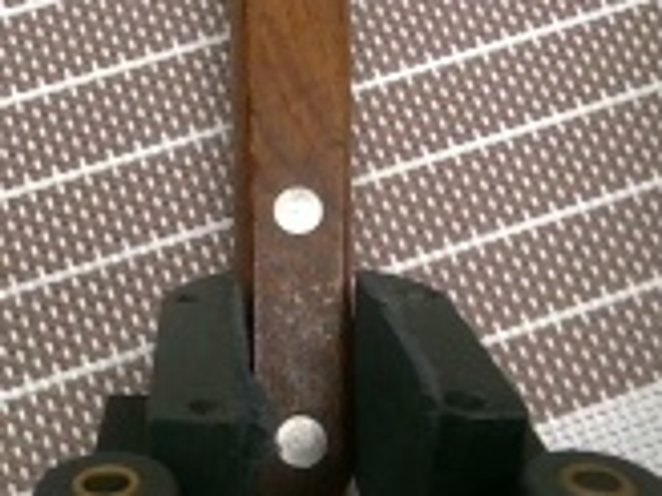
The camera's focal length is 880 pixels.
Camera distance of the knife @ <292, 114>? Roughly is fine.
98mm
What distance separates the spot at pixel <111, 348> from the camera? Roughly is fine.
109mm
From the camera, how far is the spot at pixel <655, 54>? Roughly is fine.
133mm
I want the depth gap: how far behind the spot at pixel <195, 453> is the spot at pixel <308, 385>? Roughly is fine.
21mm
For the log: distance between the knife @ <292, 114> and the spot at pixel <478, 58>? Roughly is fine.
41mm
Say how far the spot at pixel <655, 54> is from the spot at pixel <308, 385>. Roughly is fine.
74mm
